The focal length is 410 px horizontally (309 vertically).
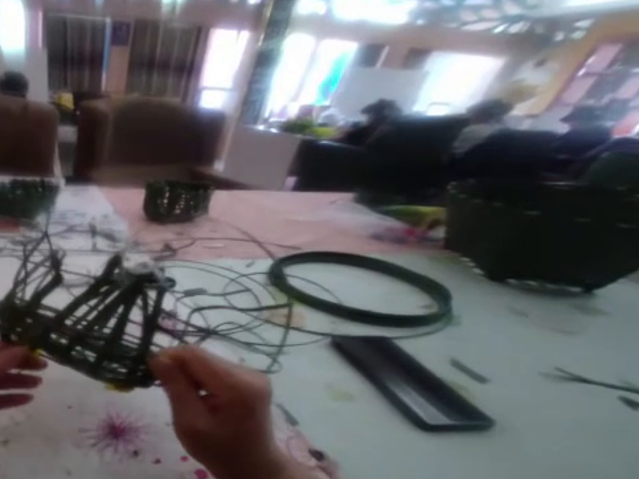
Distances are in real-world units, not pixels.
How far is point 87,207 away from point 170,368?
0.833 metres

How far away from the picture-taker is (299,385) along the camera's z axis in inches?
18.66

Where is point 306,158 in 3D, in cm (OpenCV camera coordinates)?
(-13.1, -86.8, 391.0)

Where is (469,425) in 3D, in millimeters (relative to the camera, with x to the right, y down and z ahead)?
(137, 242, 494)

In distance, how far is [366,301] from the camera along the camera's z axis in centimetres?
72.7

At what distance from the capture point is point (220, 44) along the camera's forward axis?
541.6cm

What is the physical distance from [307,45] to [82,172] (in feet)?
17.291

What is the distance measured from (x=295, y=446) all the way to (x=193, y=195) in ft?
2.499

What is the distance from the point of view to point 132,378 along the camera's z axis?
240 mm

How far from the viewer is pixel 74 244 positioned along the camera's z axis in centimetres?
67.0

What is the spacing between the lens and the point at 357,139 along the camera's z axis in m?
4.057

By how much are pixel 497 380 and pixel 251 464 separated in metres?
0.437

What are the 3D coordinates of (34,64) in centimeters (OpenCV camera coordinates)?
(-235.0, -217.2, 335.9)

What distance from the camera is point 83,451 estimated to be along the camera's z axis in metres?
0.268

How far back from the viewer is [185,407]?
0.773 ft

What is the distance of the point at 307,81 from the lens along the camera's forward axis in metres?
6.356

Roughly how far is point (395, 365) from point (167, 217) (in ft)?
1.982
